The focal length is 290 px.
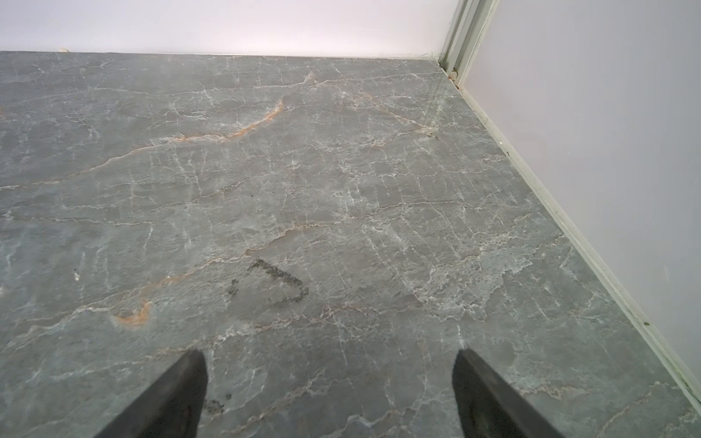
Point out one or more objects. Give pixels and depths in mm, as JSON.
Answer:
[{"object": "grey tabletop", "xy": [268, 175], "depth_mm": 238}]

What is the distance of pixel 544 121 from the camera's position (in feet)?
1.041

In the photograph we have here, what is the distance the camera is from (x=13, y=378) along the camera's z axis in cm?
13.7

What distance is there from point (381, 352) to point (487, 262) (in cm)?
10.2

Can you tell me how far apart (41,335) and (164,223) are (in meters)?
0.082

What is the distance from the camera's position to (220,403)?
14.6cm

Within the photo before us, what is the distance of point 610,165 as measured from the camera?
261mm

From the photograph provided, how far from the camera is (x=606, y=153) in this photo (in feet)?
0.865

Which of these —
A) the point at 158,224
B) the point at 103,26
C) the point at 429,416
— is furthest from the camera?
the point at 103,26

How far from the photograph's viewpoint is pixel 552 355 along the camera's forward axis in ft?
0.614

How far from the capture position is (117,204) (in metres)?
0.200

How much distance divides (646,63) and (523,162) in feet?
0.401

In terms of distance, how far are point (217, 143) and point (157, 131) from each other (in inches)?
2.25

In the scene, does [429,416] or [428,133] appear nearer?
[429,416]

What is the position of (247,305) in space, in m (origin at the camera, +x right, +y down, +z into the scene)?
(-0.063, 0.049, 0.175)

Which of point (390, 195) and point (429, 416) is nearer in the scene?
point (429, 416)

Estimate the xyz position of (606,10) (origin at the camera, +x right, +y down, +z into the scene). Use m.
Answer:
(0.221, -0.170, 0.261)

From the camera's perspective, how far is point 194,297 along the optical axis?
172 millimetres
